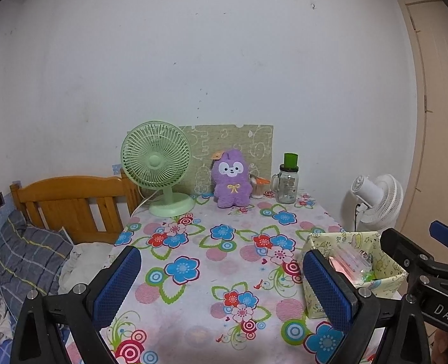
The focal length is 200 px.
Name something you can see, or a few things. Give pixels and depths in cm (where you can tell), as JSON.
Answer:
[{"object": "green fan", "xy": [157, 167], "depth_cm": 53.7}, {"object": "glass jar", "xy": [288, 181]}, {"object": "worktop", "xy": [206, 268], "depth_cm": 41.8}, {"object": "small cup", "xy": [258, 189], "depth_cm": 75.7}, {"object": "patterned board", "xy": [235, 141], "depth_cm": 76.8}]

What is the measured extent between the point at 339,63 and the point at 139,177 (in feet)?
3.167

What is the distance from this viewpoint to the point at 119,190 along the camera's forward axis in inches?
29.32

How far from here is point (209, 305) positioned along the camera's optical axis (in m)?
0.321

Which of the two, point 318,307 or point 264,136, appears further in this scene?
point 264,136

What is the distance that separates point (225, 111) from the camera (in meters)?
0.724

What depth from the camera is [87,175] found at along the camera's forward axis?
73.9cm

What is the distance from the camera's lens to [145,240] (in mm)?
513

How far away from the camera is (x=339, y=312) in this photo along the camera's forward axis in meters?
0.060

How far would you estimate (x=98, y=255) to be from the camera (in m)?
0.538

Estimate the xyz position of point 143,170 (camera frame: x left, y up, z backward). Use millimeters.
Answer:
(236, 34, -538)

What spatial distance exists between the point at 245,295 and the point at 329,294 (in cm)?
32.1

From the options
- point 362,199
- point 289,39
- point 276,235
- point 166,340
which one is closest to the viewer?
point 166,340

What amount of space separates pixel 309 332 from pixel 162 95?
0.834 metres

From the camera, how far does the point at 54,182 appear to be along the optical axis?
69.2 centimetres

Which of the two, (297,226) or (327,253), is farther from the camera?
(297,226)

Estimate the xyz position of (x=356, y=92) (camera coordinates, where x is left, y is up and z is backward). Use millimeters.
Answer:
(-644, 448, -718)

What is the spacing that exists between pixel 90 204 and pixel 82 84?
56.4 cm
